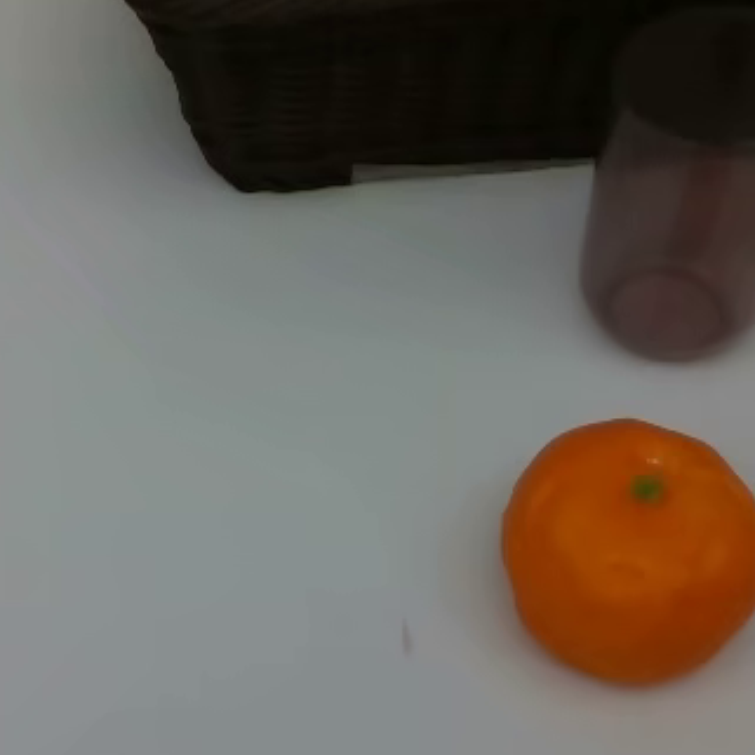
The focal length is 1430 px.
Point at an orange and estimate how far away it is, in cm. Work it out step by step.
Position in the image: (636, 549)
Endpoints: (535, 456), (723, 644)
Apparent span = √((723 − 535)² + (644 − 456)²) = 266 px
True span ≈ 7.5 cm
Depth = focal length × true span ÷ apparent span = 1430 × 7.5 ÷ 266 = 40.3 cm
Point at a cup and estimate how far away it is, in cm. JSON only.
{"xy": [706, 179], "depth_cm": 42.9}
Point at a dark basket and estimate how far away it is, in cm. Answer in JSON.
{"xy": [495, 76], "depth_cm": 51.4}
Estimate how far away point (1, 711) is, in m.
0.42
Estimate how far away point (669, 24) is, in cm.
45.7
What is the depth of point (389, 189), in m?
0.55
